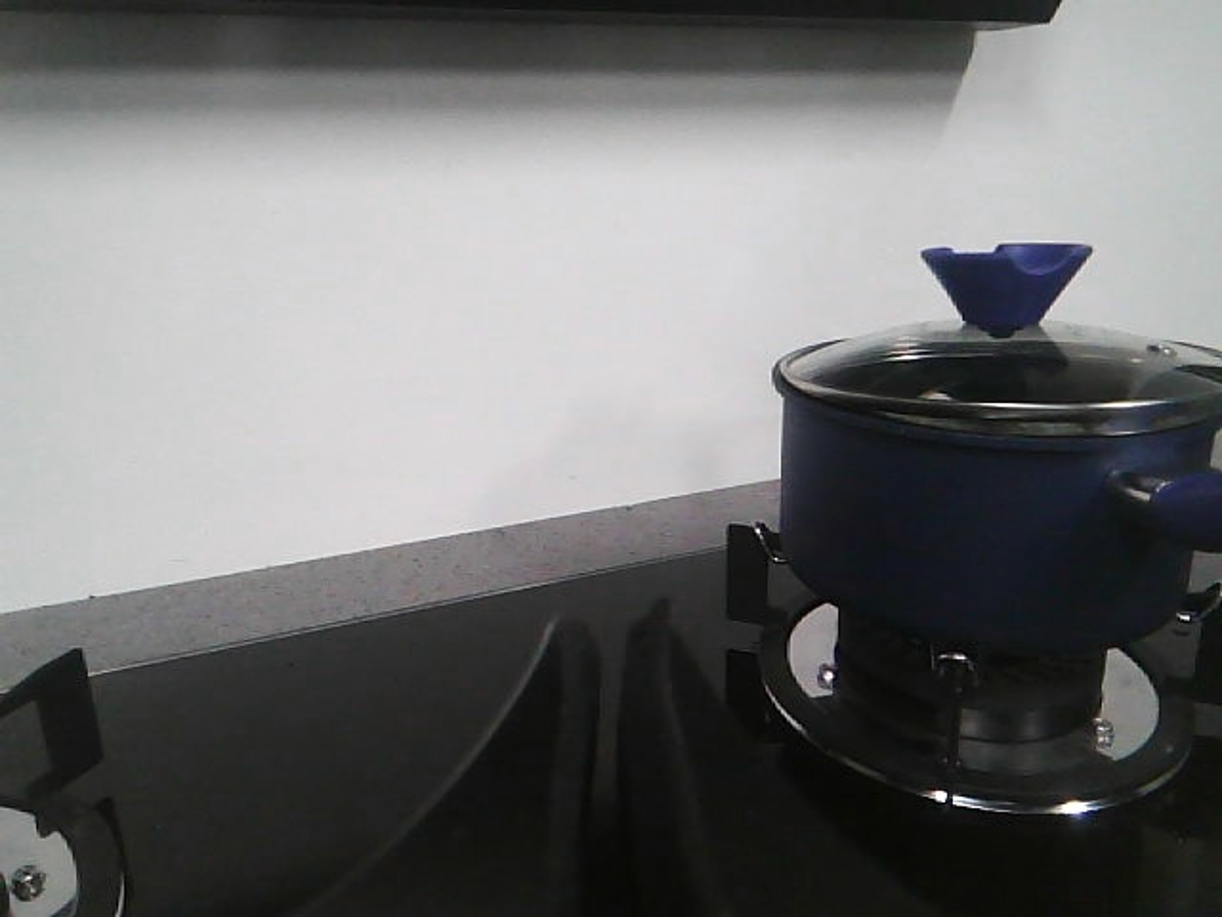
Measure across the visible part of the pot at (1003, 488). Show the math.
Actual size ≈ 14.6 cm
Opposite edges: (997, 247), (997, 650)
Apparent size = 650 − 247 = 403 px
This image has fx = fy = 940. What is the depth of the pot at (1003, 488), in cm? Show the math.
Distance = focal length × actual size ÷ apparent size = 940 × 14.6 ÷ 403 = 34.1 cm
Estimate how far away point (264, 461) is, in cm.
54.8
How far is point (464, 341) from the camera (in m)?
0.577
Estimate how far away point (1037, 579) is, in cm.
31.8
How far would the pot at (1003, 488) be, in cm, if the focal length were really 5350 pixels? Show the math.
Distance = focal length × actual size ÷ apparent size = 5350 × 14.6 ÷ 403 = 193.8 cm
